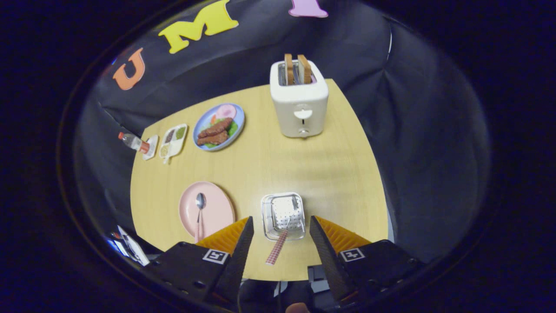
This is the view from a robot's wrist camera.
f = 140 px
Operator: Could you tell me how far apart the toaster at pixel (x=299, y=102) and point (x=215, y=129) really are? Use inches.
Robot: 11.2
Operator: Where in the image do you see the pink plate, and how far from the camera (in inches)?
Robot: (x=206, y=212), 13.1 inches
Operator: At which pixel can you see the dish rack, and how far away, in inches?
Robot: not in this picture
